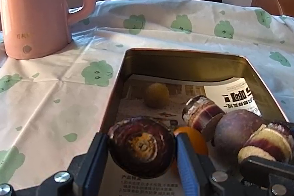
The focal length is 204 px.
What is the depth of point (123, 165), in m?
0.112
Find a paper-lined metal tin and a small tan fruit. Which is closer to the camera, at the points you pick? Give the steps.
Paper-lined metal tin: pixel (180, 54), depth ≈ 23.7 cm
Small tan fruit: pixel (156, 95), depth ≈ 20.9 cm
Comparison: 20.9 < 23.7
Closer: small tan fruit
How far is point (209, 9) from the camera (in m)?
0.411
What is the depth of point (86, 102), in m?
0.226
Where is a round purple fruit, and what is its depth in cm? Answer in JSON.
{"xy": [236, 130], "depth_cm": 13.5}
